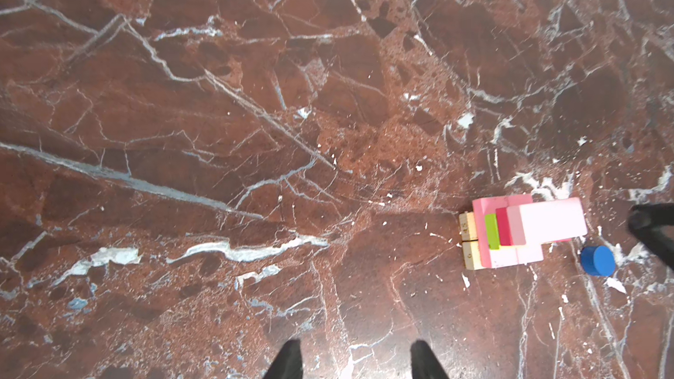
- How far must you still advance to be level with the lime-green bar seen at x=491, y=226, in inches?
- Approx. 6.2 in
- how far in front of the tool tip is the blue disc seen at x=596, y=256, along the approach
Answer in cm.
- Approx. 18.6 cm
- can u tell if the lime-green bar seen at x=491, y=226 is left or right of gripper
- Right
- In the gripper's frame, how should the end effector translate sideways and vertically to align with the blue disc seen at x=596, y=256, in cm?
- 25.4 cm right, 11.1 cm down
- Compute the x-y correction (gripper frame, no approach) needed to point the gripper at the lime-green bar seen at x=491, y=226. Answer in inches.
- 4.7 in right, 2.2 in down
